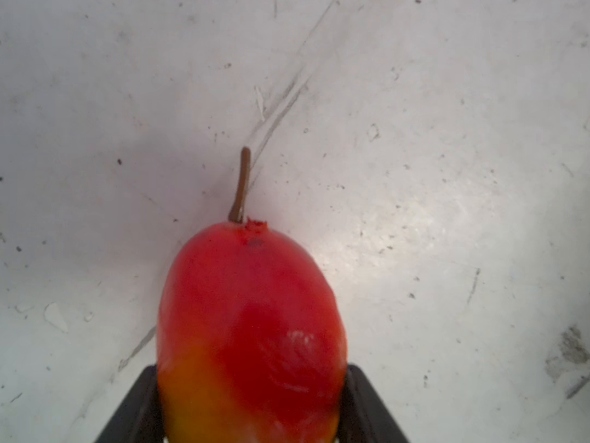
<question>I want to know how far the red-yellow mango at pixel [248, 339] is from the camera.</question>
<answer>7.9 cm</answer>
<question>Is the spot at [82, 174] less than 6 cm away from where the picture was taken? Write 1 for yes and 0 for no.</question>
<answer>0</answer>
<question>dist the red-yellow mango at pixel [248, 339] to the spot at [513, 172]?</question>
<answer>10.5 cm</answer>
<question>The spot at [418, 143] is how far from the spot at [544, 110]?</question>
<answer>4.1 cm</answer>
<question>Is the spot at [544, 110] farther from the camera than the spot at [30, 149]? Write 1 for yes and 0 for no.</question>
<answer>1</answer>
